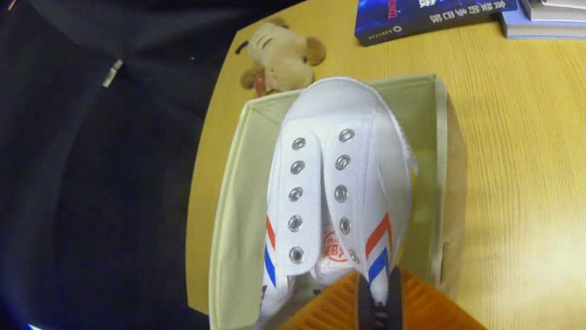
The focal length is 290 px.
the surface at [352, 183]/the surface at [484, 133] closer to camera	surface at [352, 183]
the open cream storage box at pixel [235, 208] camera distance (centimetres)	27.9
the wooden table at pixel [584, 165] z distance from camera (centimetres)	19.3
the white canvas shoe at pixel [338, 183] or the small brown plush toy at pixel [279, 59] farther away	small brown plush toy
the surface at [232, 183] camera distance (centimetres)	28.1
